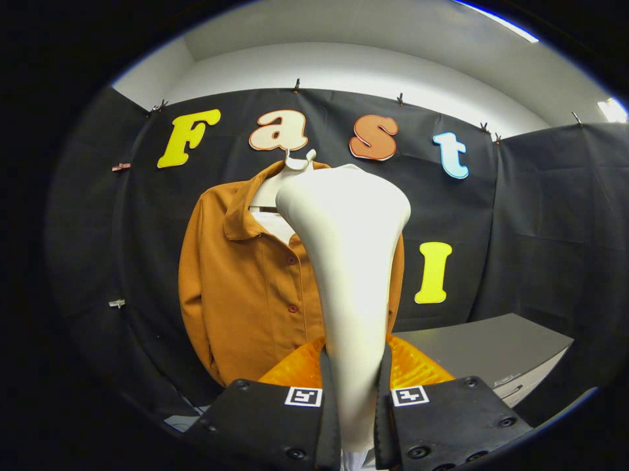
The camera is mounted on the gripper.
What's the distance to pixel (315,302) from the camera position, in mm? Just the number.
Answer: 360
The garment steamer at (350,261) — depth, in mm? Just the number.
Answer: 108
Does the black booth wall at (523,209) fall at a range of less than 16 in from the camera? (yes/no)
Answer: no
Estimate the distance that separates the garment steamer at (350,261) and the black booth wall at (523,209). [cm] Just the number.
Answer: 113.3
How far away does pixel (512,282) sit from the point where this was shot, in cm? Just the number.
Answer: 68.2
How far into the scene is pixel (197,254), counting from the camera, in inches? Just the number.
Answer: 14.6
